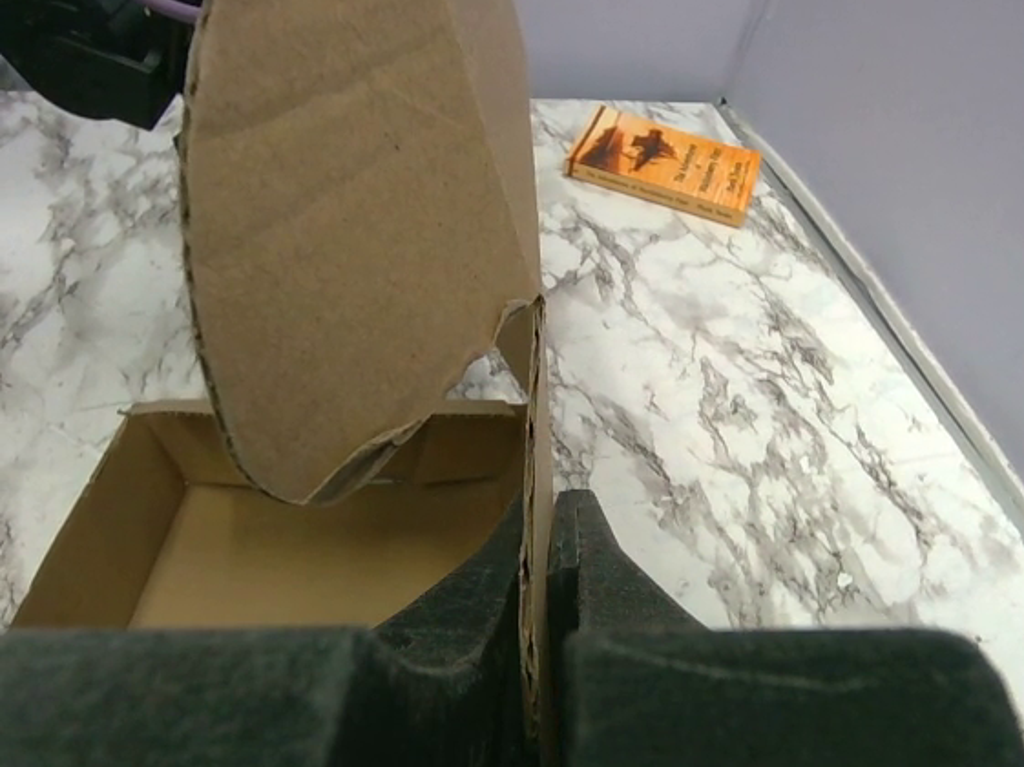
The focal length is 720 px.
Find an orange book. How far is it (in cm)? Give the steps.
Location: (630, 154)
Edges: (580, 138), (751, 191)
Size in the image = √((751 − 580)² + (191 − 138)²) = 179 px
Actual size ≈ 17.1 cm
Depth = focal length × actual size / size in the image = 720 × 17.1 / 179 = 68.8 cm
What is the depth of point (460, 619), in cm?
8.1
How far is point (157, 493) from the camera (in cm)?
37.1
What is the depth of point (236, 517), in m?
0.389
